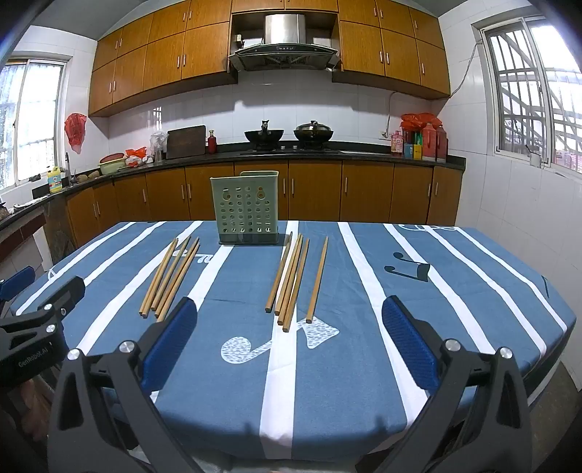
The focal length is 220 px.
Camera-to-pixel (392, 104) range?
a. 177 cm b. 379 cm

a.

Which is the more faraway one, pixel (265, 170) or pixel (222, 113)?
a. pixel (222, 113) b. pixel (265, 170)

a.

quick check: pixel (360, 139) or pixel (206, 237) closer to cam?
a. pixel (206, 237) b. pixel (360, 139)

a.

